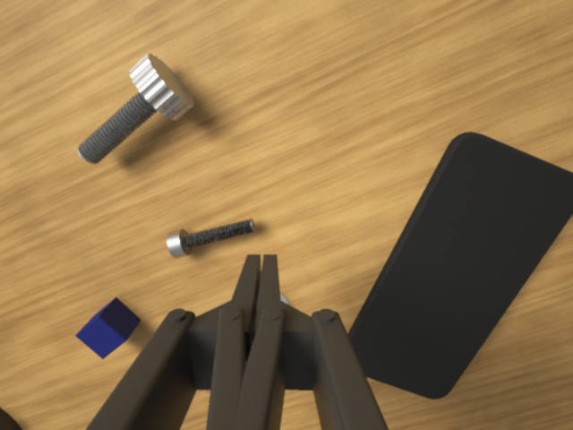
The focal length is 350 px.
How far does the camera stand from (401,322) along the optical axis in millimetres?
207

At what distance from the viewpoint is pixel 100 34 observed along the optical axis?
171mm

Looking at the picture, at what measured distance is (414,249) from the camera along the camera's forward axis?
0.19 meters

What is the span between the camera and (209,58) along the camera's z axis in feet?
0.57

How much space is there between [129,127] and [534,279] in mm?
235

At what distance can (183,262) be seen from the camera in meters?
0.21

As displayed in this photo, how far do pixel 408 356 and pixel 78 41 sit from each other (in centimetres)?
24.8

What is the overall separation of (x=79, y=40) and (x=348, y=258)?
0.586 ft

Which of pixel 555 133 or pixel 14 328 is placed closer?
pixel 555 133

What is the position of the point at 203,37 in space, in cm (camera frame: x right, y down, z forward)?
(-4.0, -8.6, 17.0)

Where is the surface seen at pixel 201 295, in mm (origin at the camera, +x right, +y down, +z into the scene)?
(-51, 49, 215)

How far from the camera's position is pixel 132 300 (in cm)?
21.8

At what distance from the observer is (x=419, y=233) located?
0.622 ft

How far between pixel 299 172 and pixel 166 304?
0.379 ft

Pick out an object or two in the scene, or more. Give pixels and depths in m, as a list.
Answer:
- block [108,328]: 0.200 m
- bolt [185,241]: 0.193 m
- phone [459,263]: 0.194 m

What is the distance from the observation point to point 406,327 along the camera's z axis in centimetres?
20.8

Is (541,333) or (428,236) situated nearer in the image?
(428,236)

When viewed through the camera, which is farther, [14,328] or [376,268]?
[14,328]
